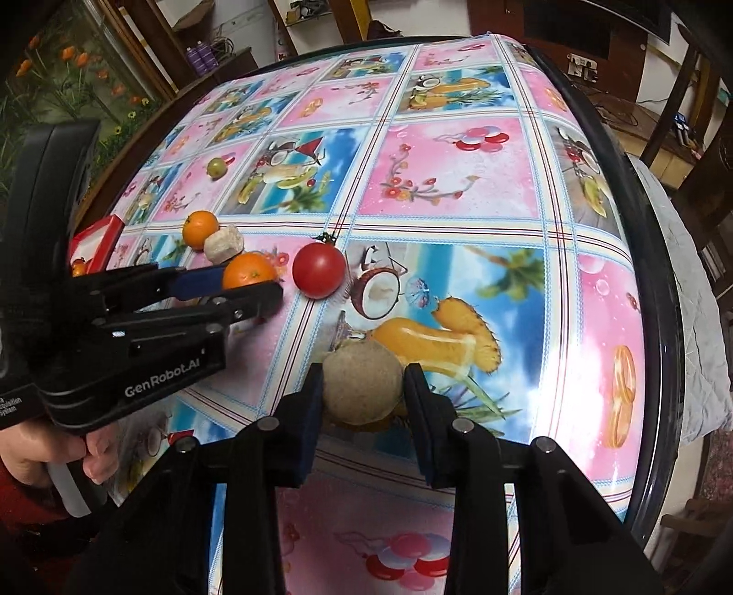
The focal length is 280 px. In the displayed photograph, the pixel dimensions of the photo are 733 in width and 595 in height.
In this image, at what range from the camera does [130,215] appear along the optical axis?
0.338 m

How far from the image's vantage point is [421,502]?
0.111 metres

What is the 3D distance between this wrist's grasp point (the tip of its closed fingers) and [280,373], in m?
0.061

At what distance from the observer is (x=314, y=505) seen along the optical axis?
0.122 m

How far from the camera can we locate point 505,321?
13.4cm

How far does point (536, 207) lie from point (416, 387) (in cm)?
14.0

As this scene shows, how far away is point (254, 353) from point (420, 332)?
106mm

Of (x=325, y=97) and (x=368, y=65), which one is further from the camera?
(x=368, y=65)

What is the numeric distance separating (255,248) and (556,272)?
0.213 meters

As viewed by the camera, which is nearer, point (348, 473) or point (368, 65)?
point (348, 473)

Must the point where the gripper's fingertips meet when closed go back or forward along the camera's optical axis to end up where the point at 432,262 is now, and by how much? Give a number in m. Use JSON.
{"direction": "forward", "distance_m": 0.035}

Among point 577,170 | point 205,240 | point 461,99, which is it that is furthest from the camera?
point 461,99

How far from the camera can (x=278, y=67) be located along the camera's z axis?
0.472 m

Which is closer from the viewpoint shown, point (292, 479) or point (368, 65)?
point (292, 479)

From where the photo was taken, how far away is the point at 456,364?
13.6 centimetres

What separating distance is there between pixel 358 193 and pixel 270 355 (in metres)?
0.135

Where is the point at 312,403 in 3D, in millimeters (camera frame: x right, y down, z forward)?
(-18, 35, 92)

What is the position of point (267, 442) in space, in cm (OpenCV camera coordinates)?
(-2.8, 4.1, 7.1)

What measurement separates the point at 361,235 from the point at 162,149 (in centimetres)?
54.4

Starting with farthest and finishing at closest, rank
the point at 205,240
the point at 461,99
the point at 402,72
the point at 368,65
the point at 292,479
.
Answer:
the point at 368,65 > the point at 402,72 > the point at 461,99 > the point at 205,240 > the point at 292,479

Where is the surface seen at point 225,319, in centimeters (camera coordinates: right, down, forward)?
(-6.4, 0.8, 12.0)

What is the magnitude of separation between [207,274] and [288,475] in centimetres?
14.2

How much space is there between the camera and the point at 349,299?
0.562 ft

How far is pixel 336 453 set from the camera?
0.134 m

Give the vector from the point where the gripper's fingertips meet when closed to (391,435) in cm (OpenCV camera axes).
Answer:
(1.3, 3.1, 0.2)

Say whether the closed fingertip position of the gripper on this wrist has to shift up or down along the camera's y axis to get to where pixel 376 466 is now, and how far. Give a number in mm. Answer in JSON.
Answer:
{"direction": "down", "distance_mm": 47}

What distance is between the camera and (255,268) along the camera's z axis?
16.6 cm
